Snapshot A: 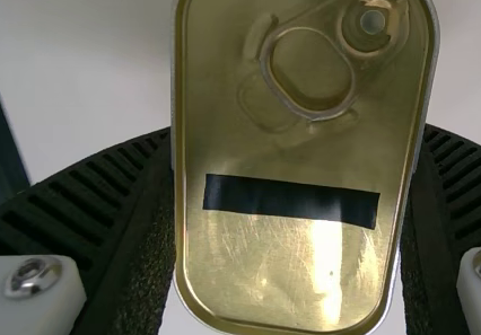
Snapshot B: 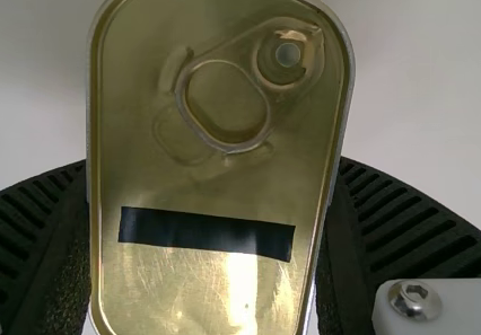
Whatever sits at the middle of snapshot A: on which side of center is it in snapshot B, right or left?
Left.

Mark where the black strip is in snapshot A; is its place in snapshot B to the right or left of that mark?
Left.

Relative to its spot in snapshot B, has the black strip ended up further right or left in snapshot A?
Right.

